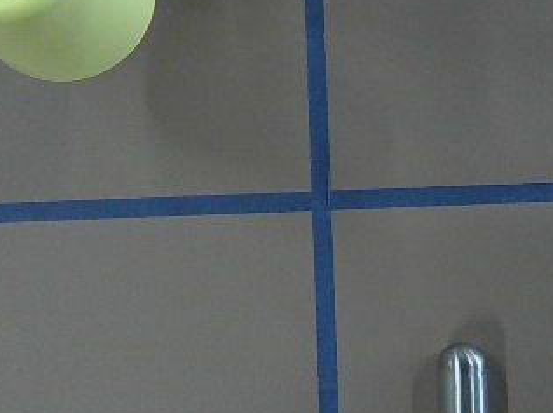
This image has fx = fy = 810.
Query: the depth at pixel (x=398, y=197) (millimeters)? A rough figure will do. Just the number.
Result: 405
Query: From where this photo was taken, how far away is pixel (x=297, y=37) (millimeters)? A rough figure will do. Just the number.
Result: 406
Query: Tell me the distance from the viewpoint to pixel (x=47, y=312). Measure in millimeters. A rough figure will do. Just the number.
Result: 423
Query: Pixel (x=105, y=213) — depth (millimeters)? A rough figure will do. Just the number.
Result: 419
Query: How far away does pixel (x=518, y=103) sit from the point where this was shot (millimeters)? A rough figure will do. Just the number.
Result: 397
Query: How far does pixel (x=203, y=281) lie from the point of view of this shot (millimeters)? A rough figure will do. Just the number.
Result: 416
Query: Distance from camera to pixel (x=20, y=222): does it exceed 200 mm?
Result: yes
